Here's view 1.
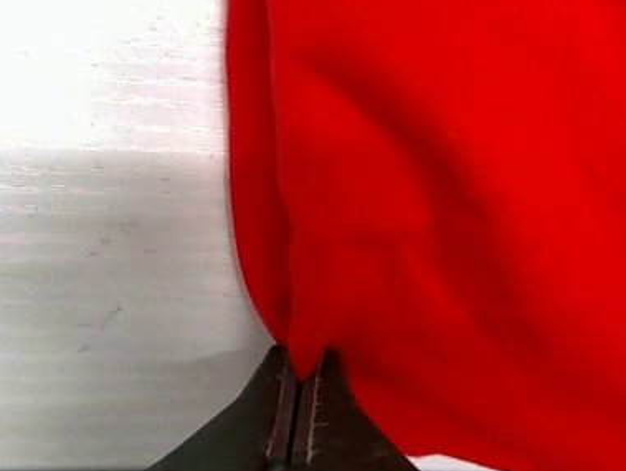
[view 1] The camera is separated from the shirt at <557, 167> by 14.8 cm.
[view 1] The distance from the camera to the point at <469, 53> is 13.8 cm.
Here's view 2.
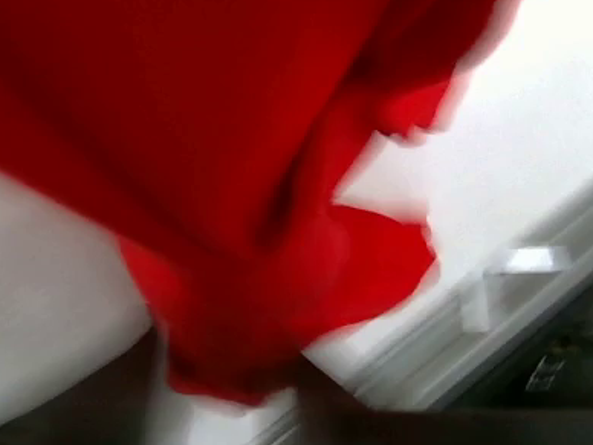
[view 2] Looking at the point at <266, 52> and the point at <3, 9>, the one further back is the point at <266, 52>.
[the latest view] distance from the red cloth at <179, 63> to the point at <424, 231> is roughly 12.0 cm
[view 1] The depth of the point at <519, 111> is 14.4 cm.
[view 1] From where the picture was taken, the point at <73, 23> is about 12.3 cm away.
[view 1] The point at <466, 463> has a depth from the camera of 17.1 cm.
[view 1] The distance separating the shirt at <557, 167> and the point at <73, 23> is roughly 10.6 cm.
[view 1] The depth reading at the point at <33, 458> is 14.1 cm.
